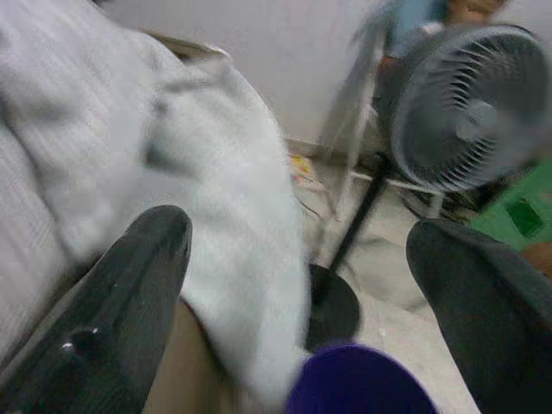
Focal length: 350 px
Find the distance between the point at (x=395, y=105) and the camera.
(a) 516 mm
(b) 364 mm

a

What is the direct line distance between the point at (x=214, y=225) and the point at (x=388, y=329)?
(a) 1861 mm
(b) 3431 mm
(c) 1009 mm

c

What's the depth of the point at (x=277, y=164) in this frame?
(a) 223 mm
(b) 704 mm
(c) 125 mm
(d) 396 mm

a

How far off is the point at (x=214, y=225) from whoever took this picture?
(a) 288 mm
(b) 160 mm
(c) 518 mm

b

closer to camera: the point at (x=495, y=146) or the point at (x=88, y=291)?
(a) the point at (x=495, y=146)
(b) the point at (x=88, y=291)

b

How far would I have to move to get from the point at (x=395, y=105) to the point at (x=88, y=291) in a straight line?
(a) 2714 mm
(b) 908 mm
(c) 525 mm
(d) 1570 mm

c

